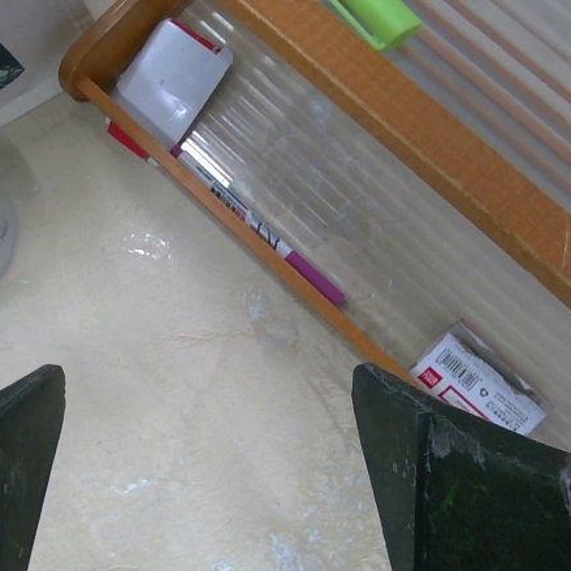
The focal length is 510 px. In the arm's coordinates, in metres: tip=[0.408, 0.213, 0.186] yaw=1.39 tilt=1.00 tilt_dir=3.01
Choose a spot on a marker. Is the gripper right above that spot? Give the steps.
Marker: pixel (297, 260)
Where the gripper would land: (231, 372)
Gap right in the picture ≈ 0.041 m
Gap up in the picture ≈ 0.067 m
Picture right, in the arm's axes = (cos(yaw), sin(yaw)) = (cos(1.39), sin(1.39)) = (0.180, 0.984)
Picture up, in the arm's axes = (-sin(yaw), cos(yaw)) = (-0.984, 0.180)
Move = gap right × picture right + gap up × picture up = 0.041 × (0.180, 0.984) + 0.067 × (-0.984, 0.180) = (-0.059, 0.052) m
New position = tip + move = (0.408, 0.213) + (-0.059, 0.052) = (0.349, 0.265) m
Distance to move = √((-0.059)² + 0.052²) = 0.079 m
Lined up (within 0.02 m)? 0.079 ≥ 0.02, so no
